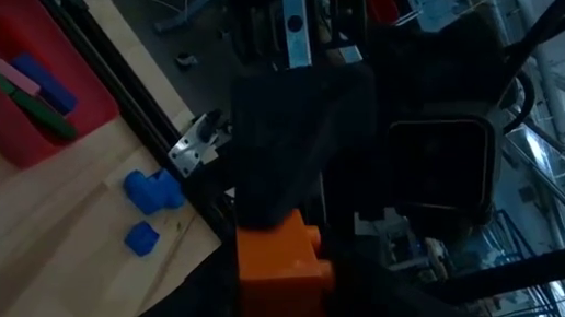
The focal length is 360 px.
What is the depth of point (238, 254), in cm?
8.8
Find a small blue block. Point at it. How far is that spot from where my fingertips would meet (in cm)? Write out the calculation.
Where the fingertips would meet: at (283, 250), depth ≈ 11.0 cm
Small blue block: at (142, 236), depth ≈ 44.8 cm
Forward = object depth - fingertip depth = 44.8 - 11.0 = 33.8 cm
Right of the fingertips ≈ -14.7 cm
Down from the fingertips ≈ 4.2 cm
Total distance = √(forward² + right² + down²) = √(33.8² + (-14.7)² + 4.2²) = 37.1 cm
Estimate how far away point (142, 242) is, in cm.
44.7
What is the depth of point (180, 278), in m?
0.50
